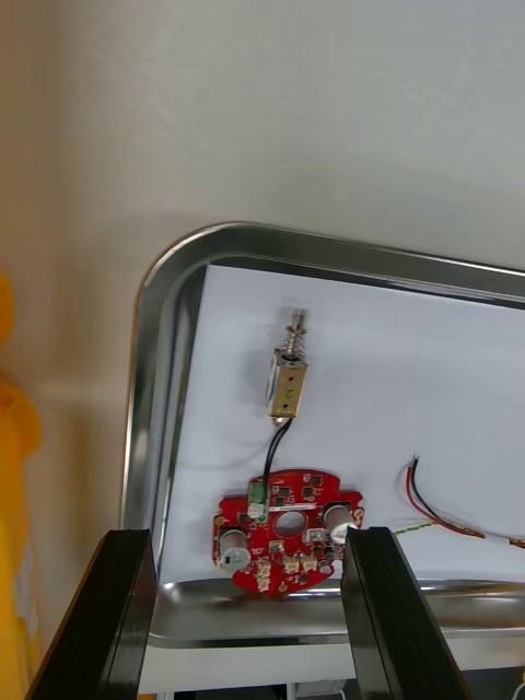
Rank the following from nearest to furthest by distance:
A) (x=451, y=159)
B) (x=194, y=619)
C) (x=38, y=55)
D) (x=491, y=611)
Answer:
1. (x=38, y=55)
2. (x=451, y=159)
3. (x=194, y=619)
4. (x=491, y=611)

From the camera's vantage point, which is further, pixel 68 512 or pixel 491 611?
pixel 491 611

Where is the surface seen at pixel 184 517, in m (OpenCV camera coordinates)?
(-0.039, 0.103, 0.246)

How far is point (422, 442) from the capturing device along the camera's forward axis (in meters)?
0.248

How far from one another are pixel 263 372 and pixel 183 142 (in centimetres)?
10.8

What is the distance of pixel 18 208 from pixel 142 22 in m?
0.081

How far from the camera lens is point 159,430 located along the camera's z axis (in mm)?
197

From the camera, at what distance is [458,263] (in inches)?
6.68

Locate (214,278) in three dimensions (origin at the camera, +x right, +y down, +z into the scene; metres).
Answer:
(-0.016, -0.026, 0.184)

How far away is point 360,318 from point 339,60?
107mm

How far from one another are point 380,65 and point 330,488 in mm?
211

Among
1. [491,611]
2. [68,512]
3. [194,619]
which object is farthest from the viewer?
[491,611]

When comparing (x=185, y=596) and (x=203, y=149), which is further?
(x=185, y=596)

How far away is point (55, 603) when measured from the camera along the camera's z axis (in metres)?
0.270

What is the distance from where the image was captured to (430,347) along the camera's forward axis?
0.219m

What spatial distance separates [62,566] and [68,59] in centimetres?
26.2

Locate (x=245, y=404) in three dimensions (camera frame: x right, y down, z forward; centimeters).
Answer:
(-0.3, 3.3, 21.7)

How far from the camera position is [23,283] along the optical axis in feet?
0.587

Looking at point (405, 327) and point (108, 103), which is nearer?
point (108, 103)

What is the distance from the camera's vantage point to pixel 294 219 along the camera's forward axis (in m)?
0.182

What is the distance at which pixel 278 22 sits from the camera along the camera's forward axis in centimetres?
15.0

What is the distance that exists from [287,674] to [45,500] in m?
0.263

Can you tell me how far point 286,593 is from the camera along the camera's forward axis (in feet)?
0.895
